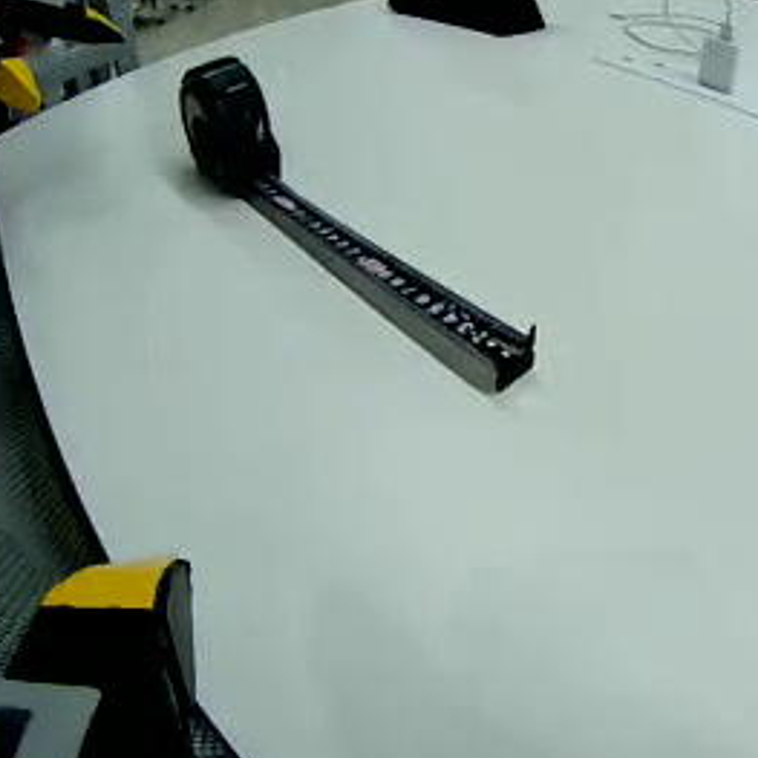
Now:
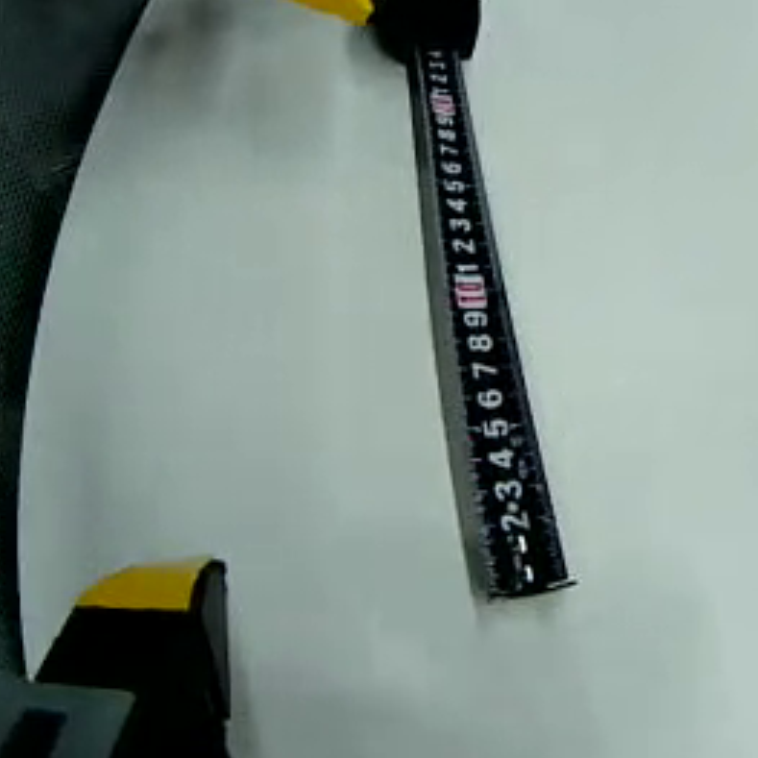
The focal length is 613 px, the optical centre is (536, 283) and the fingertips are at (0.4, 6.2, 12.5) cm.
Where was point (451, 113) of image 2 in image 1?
[295, 206]
